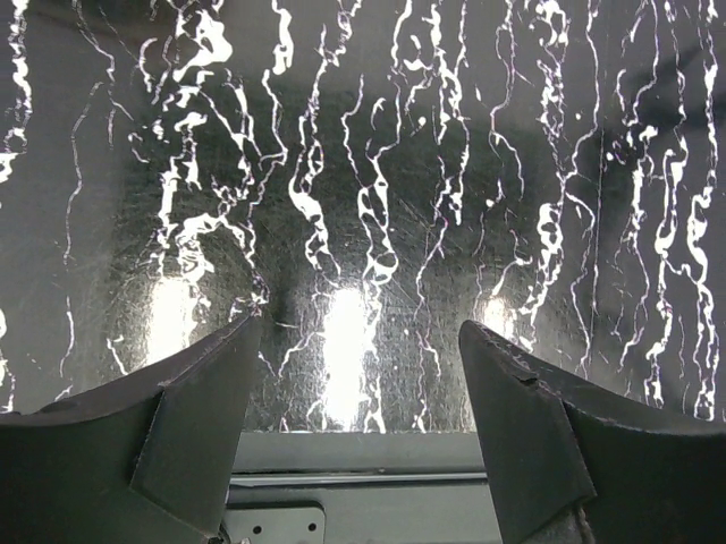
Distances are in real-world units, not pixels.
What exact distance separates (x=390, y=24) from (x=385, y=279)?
21.3 centimetres

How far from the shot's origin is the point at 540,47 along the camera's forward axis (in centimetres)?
39.9

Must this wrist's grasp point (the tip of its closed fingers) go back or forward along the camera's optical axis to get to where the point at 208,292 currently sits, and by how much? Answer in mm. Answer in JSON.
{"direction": "forward", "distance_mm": 175}

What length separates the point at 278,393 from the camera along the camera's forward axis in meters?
0.33

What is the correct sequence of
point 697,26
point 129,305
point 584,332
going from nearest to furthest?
point 129,305, point 584,332, point 697,26

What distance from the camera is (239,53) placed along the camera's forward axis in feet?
1.10

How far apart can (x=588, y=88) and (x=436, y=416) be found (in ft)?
1.08

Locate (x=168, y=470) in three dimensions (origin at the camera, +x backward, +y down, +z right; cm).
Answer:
(-8.4, 3.7, -3.8)

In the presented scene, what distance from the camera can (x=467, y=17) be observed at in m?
0.38

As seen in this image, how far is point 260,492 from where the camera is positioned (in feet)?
1.09

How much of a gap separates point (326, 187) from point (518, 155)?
6.92 inches

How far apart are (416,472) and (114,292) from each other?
0.27m

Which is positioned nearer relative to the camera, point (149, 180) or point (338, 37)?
point (149, 180)

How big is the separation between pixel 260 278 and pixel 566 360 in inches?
10.91

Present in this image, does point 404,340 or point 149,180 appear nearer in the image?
point 149,180

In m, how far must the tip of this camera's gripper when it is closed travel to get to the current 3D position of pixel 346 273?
0.20

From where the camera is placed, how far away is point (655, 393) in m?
0.42

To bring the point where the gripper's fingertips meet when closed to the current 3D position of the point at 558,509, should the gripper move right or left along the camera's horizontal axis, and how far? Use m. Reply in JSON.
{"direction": "right", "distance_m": 0.037}

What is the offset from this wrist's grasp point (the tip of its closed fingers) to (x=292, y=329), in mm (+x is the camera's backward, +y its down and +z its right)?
(-189, 21, -54)

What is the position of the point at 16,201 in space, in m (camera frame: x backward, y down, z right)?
(-0.297, -0.051, -0.236)

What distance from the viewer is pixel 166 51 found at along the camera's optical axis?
0.32 m

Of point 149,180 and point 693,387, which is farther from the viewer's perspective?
point 693,387

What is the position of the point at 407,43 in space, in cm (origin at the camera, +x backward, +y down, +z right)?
(-36.8, -19.5, 3.6)

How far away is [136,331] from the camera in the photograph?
1.024 ft

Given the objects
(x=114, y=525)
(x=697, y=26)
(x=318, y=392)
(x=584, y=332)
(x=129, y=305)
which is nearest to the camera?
(x=114, y=525)

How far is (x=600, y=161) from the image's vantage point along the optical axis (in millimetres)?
410

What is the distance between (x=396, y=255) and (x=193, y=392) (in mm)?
275
